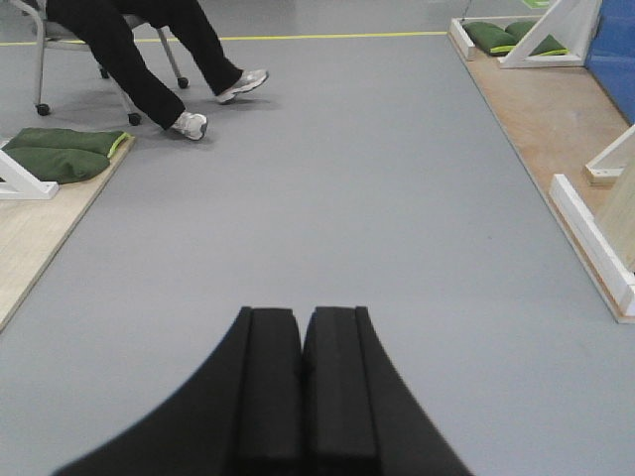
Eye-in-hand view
(1) which is deeper point column 486, row 270 or point column 242, row 109
Answer in a sentence.
Solution: It would be point column 242, row 109.
(2) Judging from the image, how far is point column 497, row 37 from point column 396, row 152? A rough figure will do. Answer in a sentence.
Solution: They're about 1.2 m apart.
(3) Work out how far point column 121, row 106 is from the camera's viewpoint. A rough figure will do. Tell me briefly.
Solution: Maybe 2.4 m.
(4) Which has the larger depth value, point column 341, row 261 or point column 396, row 152? Answer in a sentence.
Solution: My answer is point column 396, row 152.
